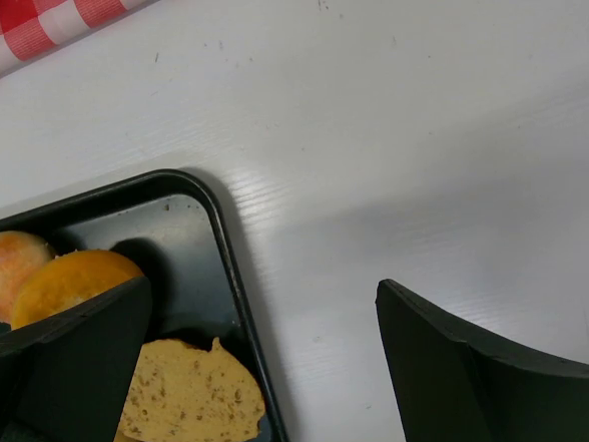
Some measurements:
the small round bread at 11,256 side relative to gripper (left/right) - Left
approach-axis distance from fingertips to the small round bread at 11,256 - 7.9 cm
